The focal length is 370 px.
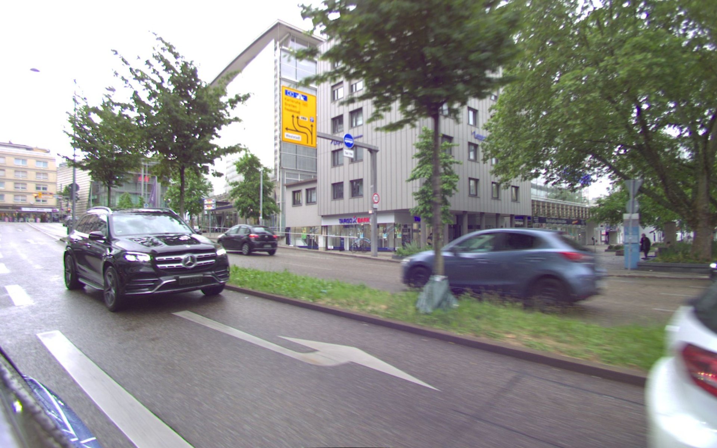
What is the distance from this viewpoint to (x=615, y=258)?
5820mm

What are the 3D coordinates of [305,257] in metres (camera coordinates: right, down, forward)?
(-2.64, 1.85, 20.81)

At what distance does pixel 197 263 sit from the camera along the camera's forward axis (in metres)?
6.72

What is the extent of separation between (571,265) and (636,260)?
34.7 inches

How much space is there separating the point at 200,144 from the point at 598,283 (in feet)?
33.6

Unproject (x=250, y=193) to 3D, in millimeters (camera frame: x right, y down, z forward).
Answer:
(-8723, -2446, 31532)

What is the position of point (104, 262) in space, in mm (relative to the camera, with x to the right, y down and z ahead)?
(-4357, 678, 6538)

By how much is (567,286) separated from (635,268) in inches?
38.8

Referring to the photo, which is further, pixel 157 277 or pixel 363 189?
pixel 363 189

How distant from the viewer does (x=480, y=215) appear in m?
37.6

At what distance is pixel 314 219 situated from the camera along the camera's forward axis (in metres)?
38.4

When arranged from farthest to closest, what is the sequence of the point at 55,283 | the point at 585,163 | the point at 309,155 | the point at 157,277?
the point at 309,155, the point at 585,163, the point at 55,283, the point at 157,277

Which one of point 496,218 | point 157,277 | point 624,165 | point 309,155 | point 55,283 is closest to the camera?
point 157,277

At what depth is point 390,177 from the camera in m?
30.0

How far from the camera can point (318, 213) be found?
3683 cm

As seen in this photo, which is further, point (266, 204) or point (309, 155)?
point (309, 155)

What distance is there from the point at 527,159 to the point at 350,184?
16665 millimetres

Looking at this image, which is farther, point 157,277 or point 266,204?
point 266,204

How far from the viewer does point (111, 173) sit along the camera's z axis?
1816cm

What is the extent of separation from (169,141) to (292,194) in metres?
30.6

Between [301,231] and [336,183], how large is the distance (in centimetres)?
864

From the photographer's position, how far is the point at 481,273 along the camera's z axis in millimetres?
7136

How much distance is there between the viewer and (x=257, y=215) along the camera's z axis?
31.7 m
